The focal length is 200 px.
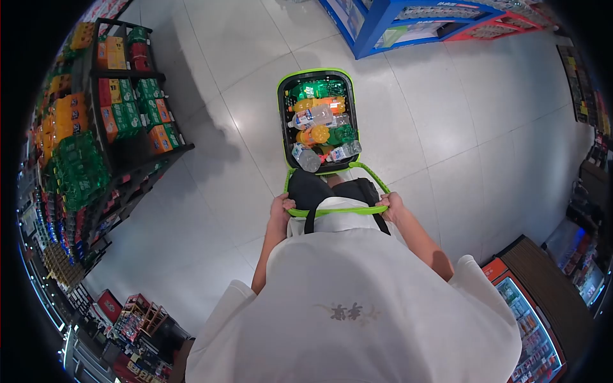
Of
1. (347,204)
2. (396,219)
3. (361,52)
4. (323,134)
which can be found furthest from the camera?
(361,52)

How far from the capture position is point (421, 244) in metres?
0.431

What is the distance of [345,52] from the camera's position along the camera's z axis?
40.06 inches

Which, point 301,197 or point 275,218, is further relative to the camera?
point 301,197

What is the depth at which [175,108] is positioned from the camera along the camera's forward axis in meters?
1.137

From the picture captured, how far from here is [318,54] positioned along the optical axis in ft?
3.420

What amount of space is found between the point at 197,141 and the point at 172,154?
231 mm

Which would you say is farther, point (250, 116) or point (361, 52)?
point (250, 116)

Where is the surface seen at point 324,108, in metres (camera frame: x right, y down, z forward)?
(0.023, -0.452, 0.845)

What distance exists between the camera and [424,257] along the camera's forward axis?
0.400 meters

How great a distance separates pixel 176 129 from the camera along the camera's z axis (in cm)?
112.1

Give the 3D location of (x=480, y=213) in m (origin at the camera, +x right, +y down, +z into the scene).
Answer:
(1.598, 0.081, 1.470)

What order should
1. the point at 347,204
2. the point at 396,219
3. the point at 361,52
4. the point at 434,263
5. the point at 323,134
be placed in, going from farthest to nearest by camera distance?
1. the point at 361,52
2. the point at 323,134
3. the point at 347,204
4. the point at 396,219
5. the point at 434,263

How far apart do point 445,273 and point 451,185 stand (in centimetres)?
139.7

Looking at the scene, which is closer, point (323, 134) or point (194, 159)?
point (323, 134)

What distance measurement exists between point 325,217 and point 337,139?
1.770 feet

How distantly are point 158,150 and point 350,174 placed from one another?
1397 millimetres

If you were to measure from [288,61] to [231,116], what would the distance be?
22.54 inches

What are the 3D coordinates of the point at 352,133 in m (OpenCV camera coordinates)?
(0.153, -0.329, 0.865)

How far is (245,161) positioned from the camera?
140.3 cm

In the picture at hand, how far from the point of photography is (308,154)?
0.868 meters

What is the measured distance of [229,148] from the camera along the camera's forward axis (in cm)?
134.4

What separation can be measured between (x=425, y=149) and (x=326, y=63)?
3.111 ft
